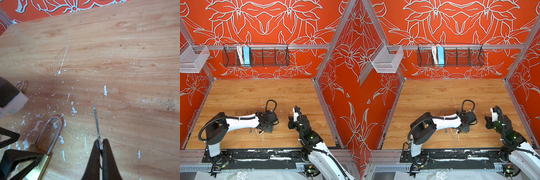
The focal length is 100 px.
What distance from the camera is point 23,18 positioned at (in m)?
0.69

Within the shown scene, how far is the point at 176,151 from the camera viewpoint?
0.15 meters

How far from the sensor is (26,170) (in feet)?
0.62

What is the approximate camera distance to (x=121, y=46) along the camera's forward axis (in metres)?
0.30

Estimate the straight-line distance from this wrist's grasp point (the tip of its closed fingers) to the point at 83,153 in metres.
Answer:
0.13

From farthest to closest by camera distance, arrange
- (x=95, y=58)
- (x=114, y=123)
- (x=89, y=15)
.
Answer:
(x=89, y=15), (x=95, y=58), (x=114, y=123)

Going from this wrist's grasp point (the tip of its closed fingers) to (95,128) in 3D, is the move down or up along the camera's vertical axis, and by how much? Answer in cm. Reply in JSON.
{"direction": "down", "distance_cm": 2.9}

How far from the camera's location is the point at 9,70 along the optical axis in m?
0.45

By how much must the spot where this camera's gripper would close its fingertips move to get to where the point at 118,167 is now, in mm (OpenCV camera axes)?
(41, 79, 80)

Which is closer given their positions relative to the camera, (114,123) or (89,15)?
(114,123)

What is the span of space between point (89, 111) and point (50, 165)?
0.12m

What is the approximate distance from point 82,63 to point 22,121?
22.7 centimetres

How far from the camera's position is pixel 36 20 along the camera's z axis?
2.081 feet

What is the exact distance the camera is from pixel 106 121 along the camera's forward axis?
218 millimetres

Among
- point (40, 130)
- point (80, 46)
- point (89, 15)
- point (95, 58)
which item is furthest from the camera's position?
point (89, 15)

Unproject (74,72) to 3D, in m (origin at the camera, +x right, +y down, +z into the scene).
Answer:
(-0.045, -0.053, 0.321)

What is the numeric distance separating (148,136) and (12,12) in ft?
3.10

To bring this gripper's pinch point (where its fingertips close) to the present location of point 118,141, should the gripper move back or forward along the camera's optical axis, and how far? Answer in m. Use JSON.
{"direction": "forward", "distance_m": 0.097}

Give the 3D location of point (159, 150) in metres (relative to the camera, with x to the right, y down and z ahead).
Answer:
(0.120, 0.097, 0.163)

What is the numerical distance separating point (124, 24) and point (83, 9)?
0.29 meters

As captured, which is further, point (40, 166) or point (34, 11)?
point (34, 11)

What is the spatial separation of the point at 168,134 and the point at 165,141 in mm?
15

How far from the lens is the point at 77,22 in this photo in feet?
1.51

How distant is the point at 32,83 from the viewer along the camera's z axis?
1.192 ft

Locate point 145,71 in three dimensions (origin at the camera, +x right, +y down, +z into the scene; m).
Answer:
(0.140, -0.045, 0.237)

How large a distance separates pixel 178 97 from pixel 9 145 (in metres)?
0.41

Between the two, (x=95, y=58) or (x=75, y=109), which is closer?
(x=75, y=109)
